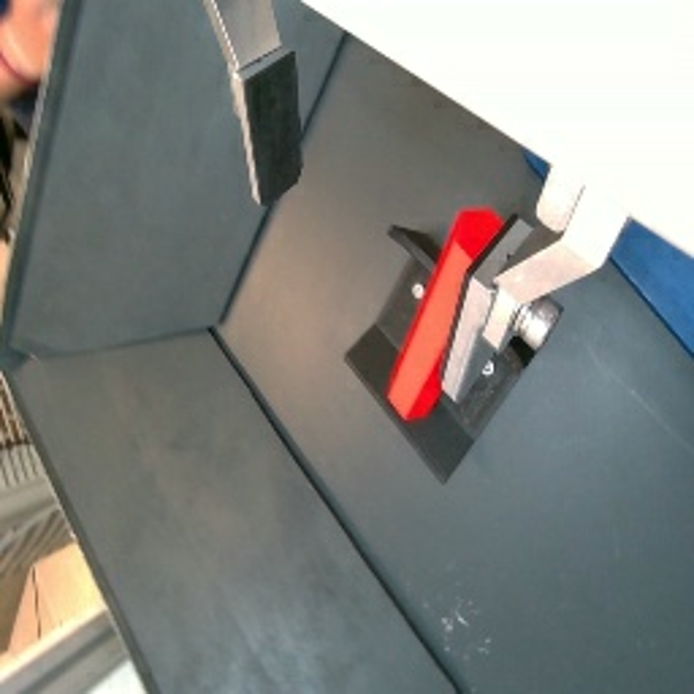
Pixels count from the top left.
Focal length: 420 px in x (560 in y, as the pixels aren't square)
- What distance is point <473, 608> from the camera at, in inches?
= 15.0
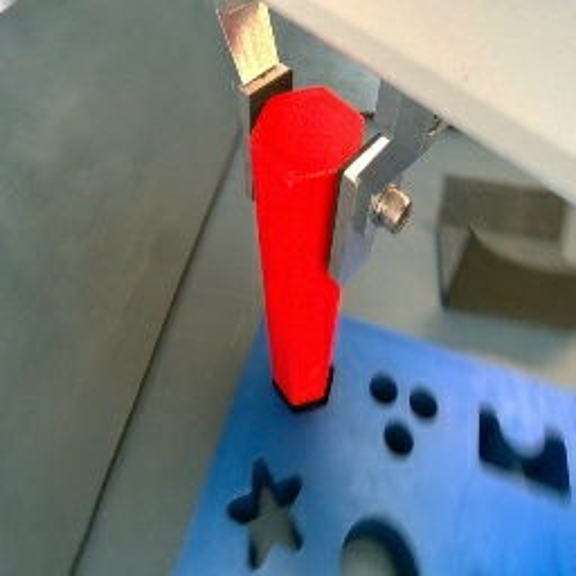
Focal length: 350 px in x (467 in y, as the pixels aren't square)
- What distance is point <79, 493> from the camera at, in inches?
= 9.7
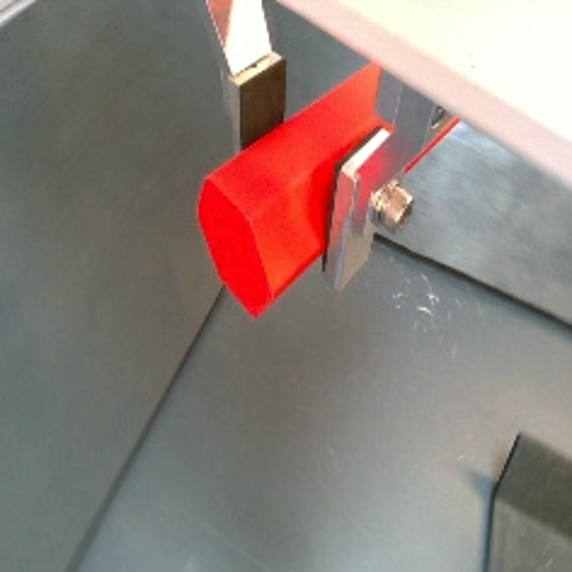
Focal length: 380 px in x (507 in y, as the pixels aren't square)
- What distance is point <309, 163> from the camera at, in inches?
= 5.1
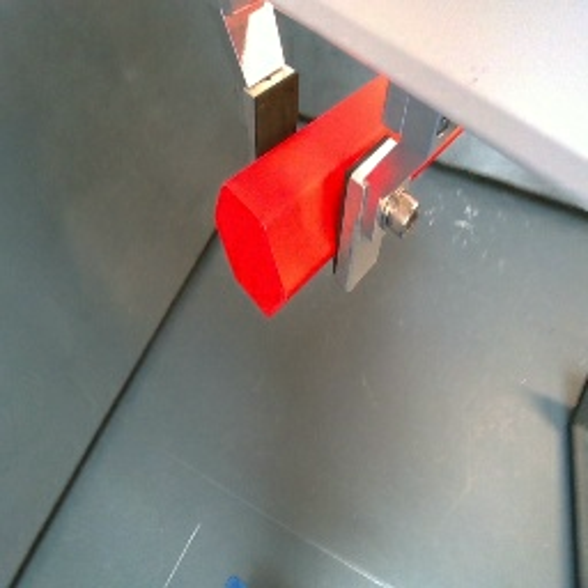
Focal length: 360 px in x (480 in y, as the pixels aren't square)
- What distance is point <70, 109> from the camera at, in inches?
= 8.1
